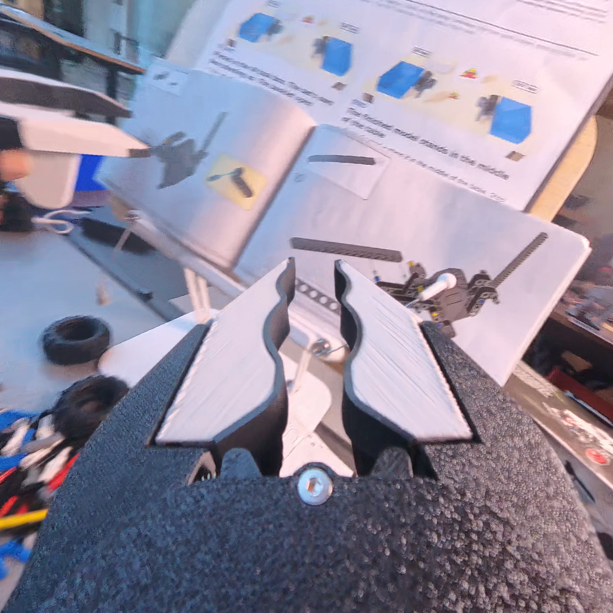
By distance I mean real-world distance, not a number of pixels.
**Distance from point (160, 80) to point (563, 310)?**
1.649 m.

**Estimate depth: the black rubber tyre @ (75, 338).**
0.329 m.

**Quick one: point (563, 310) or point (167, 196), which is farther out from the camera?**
Point (563, 310).

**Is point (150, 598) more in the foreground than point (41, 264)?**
Yes.

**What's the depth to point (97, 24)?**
4.724 m.

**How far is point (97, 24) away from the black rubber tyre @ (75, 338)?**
7.028 m.

